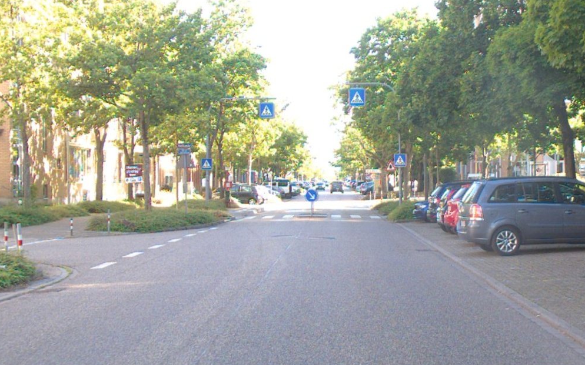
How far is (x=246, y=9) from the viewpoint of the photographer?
190ft

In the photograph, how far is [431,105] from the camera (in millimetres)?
39284

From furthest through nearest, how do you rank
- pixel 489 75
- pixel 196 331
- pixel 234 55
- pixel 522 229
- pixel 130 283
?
pixel 234 55 → pixel 489 75 → pixel 522 229 → pixel 130 283 → pixel 196 331

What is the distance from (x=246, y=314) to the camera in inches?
460

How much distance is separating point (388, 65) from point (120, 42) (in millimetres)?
26948

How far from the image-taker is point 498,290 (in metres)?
14.5

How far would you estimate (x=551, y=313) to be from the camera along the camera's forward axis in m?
11.4

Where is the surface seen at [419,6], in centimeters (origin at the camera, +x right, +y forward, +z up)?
(859, 6364, 1130)

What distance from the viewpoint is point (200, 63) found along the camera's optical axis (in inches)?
1597

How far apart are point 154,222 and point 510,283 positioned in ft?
79.4

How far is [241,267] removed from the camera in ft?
60.3

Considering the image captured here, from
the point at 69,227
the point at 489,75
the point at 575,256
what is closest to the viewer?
the point at 575,256

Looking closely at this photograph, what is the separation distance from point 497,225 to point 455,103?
2086 centimetres

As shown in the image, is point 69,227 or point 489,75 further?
point 69,227

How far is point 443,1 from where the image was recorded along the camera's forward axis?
35.9 metres

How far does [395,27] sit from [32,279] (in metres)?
45.4

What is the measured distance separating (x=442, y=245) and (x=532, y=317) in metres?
12.9

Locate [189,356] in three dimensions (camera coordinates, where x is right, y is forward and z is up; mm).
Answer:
(-943, 8853, -1528)

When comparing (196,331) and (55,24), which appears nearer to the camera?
(196,331)

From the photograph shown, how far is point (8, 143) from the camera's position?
168 feet

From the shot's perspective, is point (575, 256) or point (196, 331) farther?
point (575, 256)

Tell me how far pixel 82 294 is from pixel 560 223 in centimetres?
1034

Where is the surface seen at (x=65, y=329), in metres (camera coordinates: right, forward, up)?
(-2.59, 11.16, -1.61)
